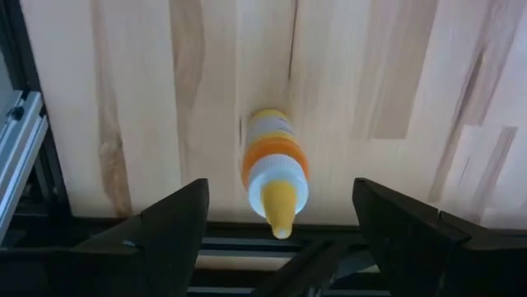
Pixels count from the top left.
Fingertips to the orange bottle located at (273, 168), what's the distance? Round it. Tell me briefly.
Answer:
The gap is 0.02m.
